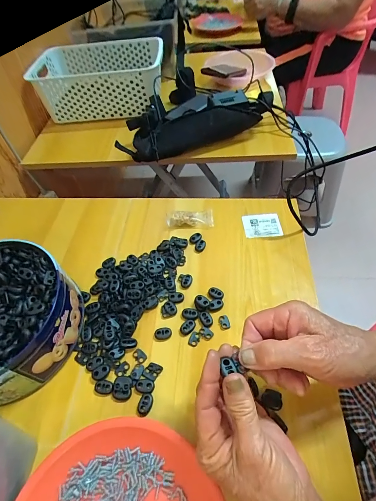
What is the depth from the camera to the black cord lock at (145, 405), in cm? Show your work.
Opposite edges: (148, 394), (141, 417)
Physical size across the line of sight ~ 2.7 cm
Size in pixels = sqrt((148 - 141)**2 + (417 - 394)**2) = 24 px
Focal length ~ 290 px
Distance from the camera = focal length * physical size / size in pixels = 290 * 2.7 / 24 = 32.6 cm
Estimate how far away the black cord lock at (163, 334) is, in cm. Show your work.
Opposite edges: (154, 334), (171, 334)
Physical size across the line of sight ~ 2.3 cm
Size in pixels = 171 - 154 = 17 px
Distance from the camera = focal length * physical size / size in pixels = 290 * 2.3 / 17 = 39.2 cm
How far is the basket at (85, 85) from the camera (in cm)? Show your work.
Opposite edges: (23, 78), (161, 66)
Physical size across the line of sight ~ 38.0 cm
Size in pixels = sqrt((161 - 23)**2 + (78 - 66)**2) = 139 px
Distance from the camera = focal length * physical size / size in pixels = 290 * 38.0 / 139 = 79.3 cm
